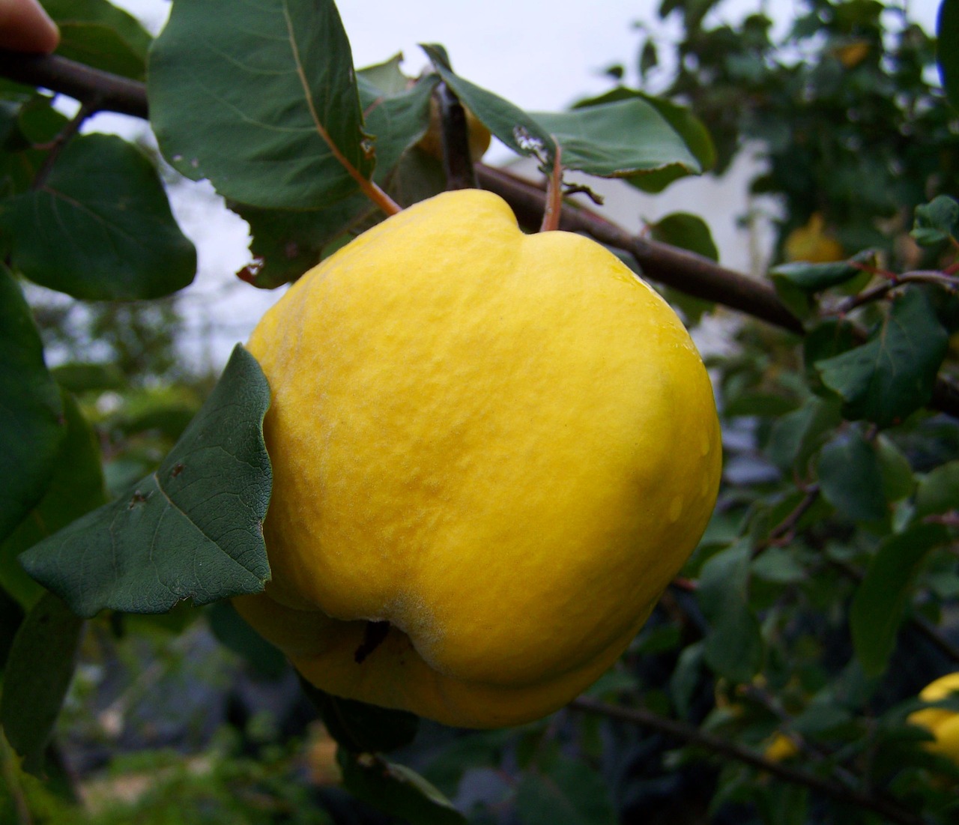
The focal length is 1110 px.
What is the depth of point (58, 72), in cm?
24.5
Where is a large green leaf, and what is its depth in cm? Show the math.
Pixel: (581, 130)
Opposite edges: (437, 69), (699, 163)
Span in pixels = √((699 - 437)² + (163 - 69)²) = 278 px
True span ≈ 5.7 cm
Distance from the camera = focal length · true span / span in pixels = 1110 · 5.7 / 278 = 22.8 cm
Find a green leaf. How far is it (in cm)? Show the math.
Pixel: (177, 516)
Opposite edges: (78, 614), (267, 387)
Span in pixels = √((267 - 78)² + (614 - 387)²) = 295 px
True span ≈ 4.7 cm
Distance from the camera = focal length · true span / span in pixels = 1110 · 4.7 / 295 = 17.7 cm
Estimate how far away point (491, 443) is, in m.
0.168
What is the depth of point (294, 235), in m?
0.222
